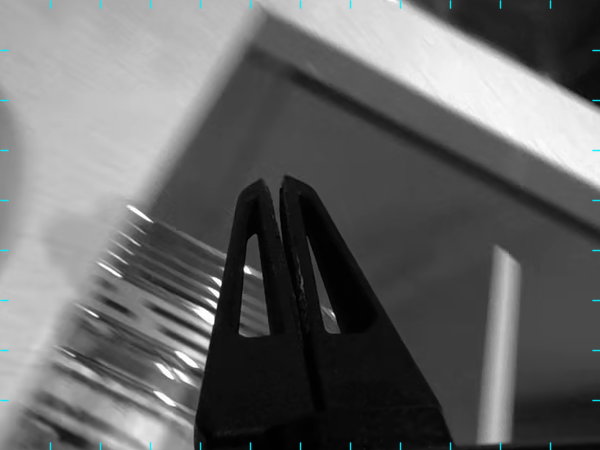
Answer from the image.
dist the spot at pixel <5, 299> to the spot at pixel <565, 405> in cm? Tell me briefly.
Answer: Straight line: 92.6 centimeters.
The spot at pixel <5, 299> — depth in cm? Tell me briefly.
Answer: Depth: 19.1 centimeters.
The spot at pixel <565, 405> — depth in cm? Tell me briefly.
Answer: 85.8 centimeters.
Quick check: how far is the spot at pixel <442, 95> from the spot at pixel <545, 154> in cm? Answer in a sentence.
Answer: It comes to 9.5 centimeters.
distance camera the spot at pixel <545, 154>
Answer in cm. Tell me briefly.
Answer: Maybe 38.8 centimeters.
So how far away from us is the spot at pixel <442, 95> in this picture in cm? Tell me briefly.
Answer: Depth: 37.0 centimeters.
